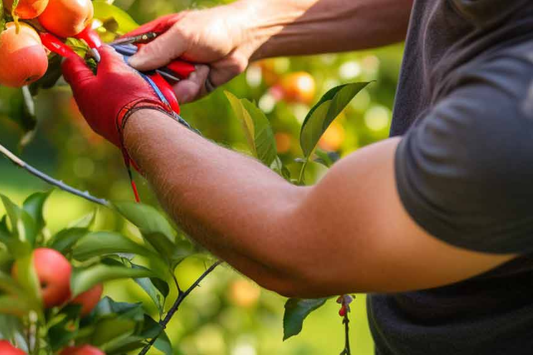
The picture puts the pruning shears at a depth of 1.81m.
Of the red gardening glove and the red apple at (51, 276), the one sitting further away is the red gardening glove.
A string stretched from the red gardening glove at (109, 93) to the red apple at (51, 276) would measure 0.31m.
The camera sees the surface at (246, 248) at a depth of 1.44m.
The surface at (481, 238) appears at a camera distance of 1.34m.
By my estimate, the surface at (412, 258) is 1.36m from the camera.
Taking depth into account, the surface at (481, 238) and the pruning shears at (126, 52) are 0.59m apart.
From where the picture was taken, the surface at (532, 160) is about 1.30m away.
